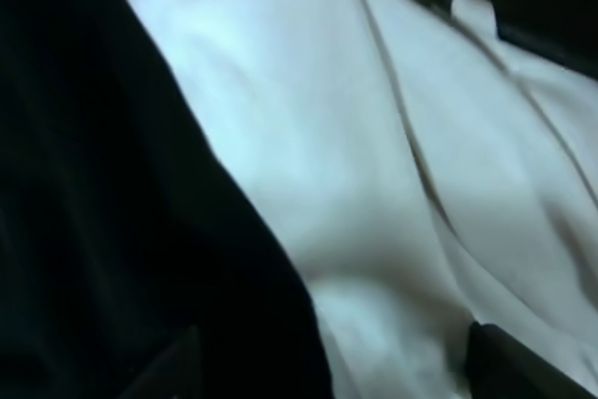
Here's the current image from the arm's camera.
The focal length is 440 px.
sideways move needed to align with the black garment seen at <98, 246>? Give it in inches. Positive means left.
2.5
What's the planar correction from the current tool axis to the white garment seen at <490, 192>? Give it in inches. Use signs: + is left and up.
(-1.3, 1.2)
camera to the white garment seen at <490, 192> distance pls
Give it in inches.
3.8
